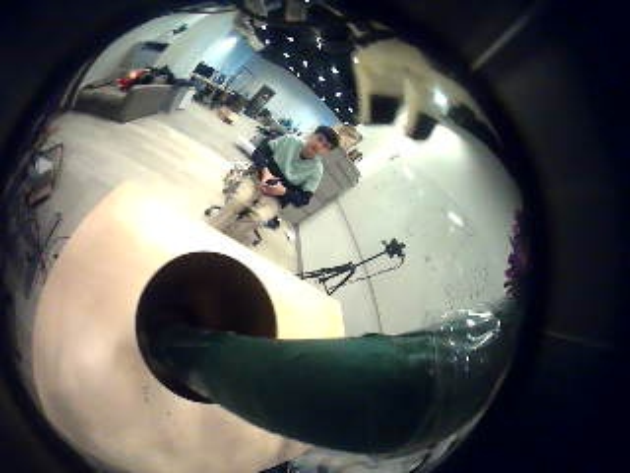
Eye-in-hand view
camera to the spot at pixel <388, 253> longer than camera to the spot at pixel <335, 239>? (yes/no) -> No
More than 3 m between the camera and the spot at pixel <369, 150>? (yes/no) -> No
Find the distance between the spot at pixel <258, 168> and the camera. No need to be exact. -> 1.0 m
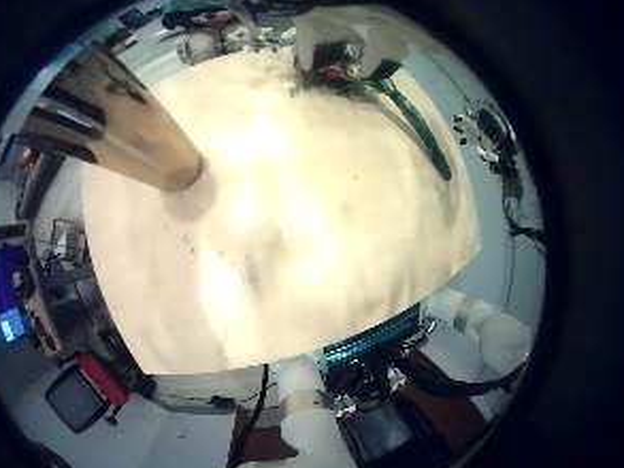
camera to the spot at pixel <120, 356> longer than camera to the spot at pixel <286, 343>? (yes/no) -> Yes
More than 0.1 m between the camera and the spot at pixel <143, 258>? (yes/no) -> Yes
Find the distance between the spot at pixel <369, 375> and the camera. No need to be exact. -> 0.4 m
